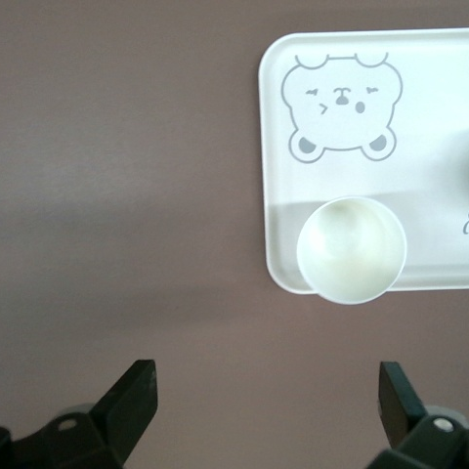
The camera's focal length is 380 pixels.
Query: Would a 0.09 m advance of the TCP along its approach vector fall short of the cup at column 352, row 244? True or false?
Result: True
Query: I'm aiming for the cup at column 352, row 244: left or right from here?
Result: Right
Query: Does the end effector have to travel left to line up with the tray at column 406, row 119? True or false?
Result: False
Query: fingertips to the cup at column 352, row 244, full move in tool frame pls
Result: Right 2.6 in, then up 1.6 in, then forward 7.4 in
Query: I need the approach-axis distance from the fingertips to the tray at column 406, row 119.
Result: 7.0 in
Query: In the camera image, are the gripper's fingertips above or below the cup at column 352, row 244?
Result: Below
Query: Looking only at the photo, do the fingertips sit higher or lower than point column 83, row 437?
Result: Higher
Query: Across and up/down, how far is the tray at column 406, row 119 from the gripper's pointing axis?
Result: Right 4.3 in, then up 5.9 in
